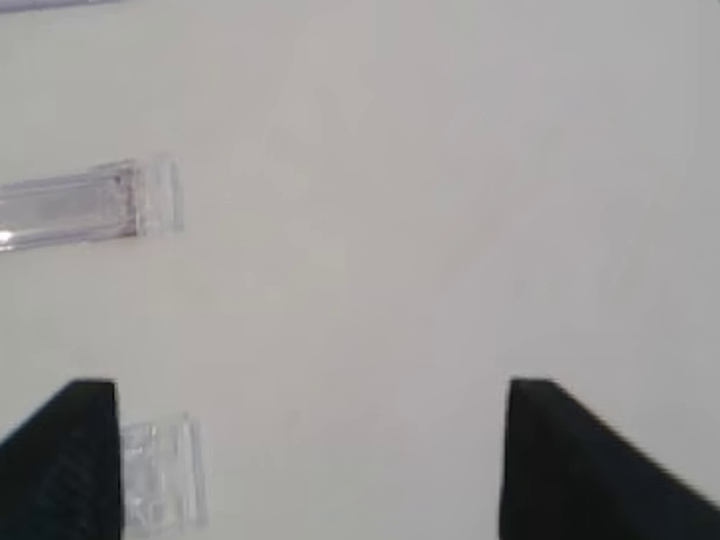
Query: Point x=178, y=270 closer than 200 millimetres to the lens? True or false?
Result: false
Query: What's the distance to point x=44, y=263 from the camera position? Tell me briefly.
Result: It's about 388 millimetres away.
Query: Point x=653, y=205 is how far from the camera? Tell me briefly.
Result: It's 408 millimetres away.
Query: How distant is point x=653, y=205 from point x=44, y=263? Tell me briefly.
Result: Just about 253 millimetres.
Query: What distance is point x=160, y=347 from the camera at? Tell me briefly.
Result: I'd estimate 367 millimetres.
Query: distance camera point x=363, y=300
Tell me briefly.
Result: The depth is 380 millimetres.
